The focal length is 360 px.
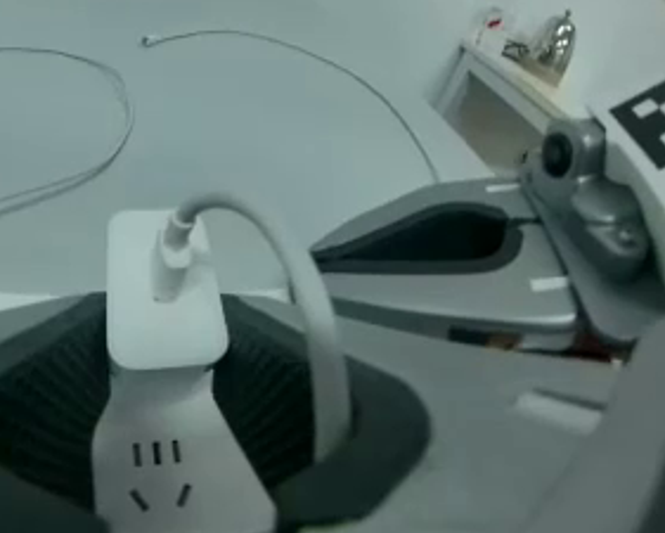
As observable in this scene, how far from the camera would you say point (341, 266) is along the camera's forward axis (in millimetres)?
163

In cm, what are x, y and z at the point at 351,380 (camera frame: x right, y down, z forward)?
(0.5, 2.4, 8.4)

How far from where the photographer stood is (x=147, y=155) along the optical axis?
8.83 inches

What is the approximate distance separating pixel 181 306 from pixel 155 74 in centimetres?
29.9

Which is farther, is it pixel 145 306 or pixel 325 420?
pixel 145 306

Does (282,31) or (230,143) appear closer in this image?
(230,143)

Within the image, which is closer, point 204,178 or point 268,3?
point 204,178

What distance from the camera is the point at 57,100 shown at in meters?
0.208

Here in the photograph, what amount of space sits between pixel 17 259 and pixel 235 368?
129 millimetres

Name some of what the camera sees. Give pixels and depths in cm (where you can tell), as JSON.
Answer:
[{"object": "power strip", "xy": [157, 479]}, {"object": "charger", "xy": [169, 309], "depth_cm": 10.7}]

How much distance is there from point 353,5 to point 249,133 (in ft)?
2.760

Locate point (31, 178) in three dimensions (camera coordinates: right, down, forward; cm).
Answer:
(-18.1, -4.2, 16.4)

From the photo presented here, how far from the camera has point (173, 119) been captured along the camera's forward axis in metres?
0.262

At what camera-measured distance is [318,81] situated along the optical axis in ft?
1.390

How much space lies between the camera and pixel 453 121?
1.261m

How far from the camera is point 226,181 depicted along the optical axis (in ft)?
0.811

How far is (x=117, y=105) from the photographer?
0.783 feet

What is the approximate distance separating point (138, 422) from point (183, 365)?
5.5 cm
